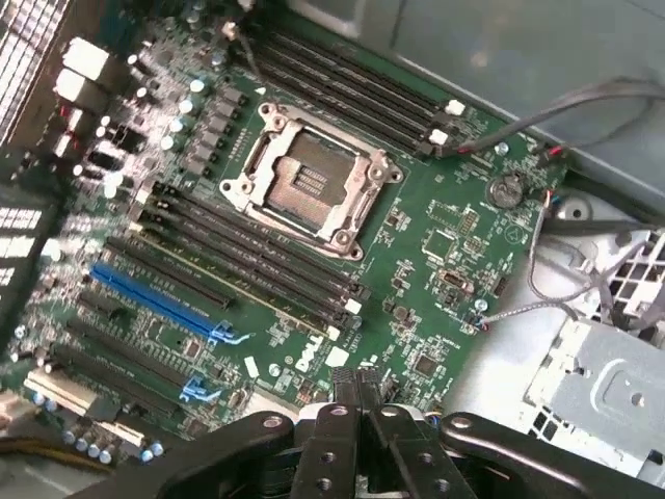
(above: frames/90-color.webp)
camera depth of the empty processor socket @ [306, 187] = 26.4 centimeters
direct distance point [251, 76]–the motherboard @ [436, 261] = 17.0 centimeters
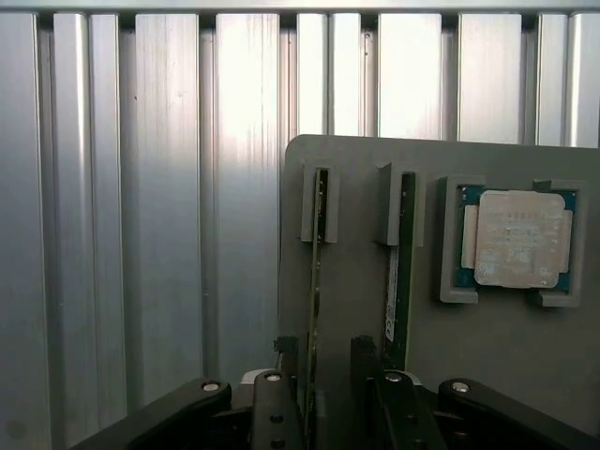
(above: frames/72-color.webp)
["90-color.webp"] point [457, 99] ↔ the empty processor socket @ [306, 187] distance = 11.2 centimeters
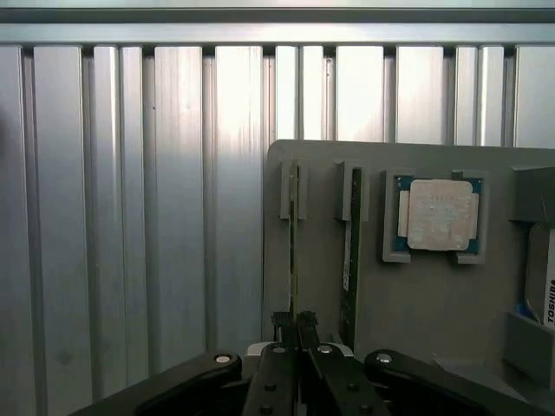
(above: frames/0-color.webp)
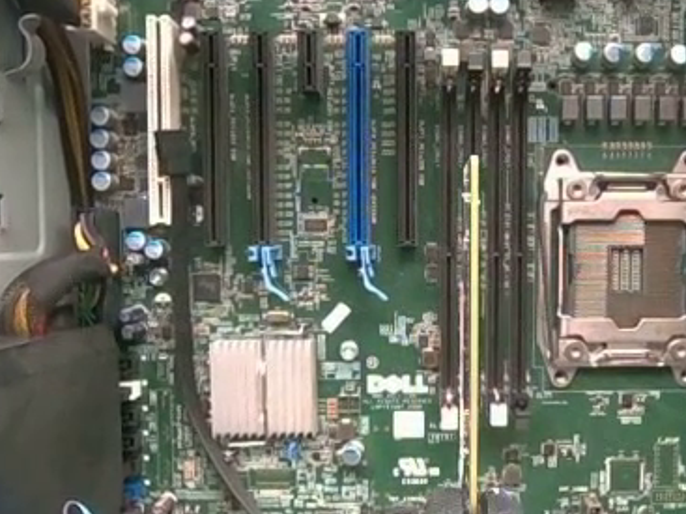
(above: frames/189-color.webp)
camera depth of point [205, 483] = 33.3 centimeters
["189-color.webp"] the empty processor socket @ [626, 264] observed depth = 30.7 centimeters
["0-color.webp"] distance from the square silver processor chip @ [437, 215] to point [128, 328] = 21.4 centimeters
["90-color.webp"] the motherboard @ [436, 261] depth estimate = 26.6 centimeters
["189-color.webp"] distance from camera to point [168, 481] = 33.5 centimeters
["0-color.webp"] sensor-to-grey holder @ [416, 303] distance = 22.2 centimeters
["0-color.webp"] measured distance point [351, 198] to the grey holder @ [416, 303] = 8.6 centimeters
